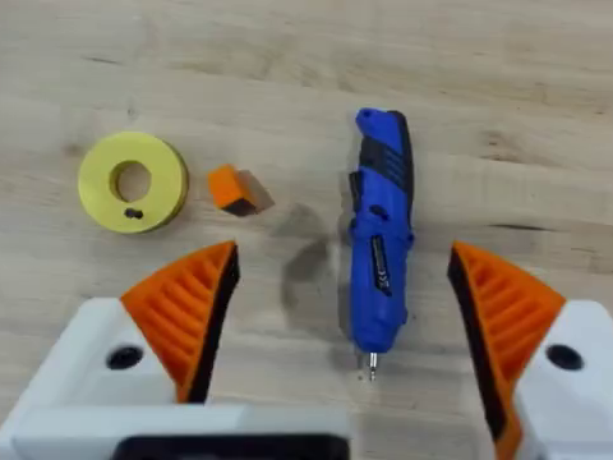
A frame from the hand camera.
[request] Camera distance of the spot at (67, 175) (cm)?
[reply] 43.0 cm
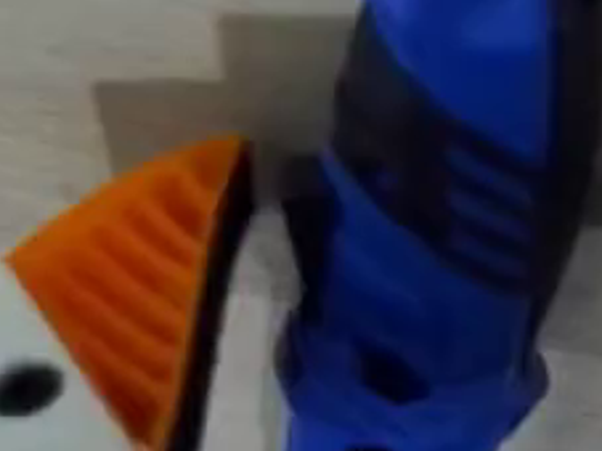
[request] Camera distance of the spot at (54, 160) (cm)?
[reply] 22.1 cm
